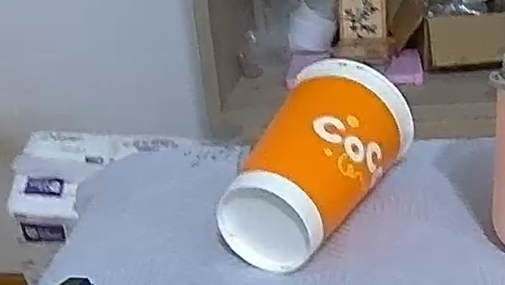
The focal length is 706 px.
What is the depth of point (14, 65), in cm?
121.8
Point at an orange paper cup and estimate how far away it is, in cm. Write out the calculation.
Position in the image: (320, 163)
Edge pixels: (266, 127), (357, 208)
Apparent span = sqrt((357 - 266)**2 + (208 - 127)**2) = 122 px
Real span ~ 7.3 cm
Depth = focal length * real span / apparent span = 706 * 7.3 / 122 = 42.2 cm
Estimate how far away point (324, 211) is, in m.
0.385
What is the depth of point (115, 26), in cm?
117.5
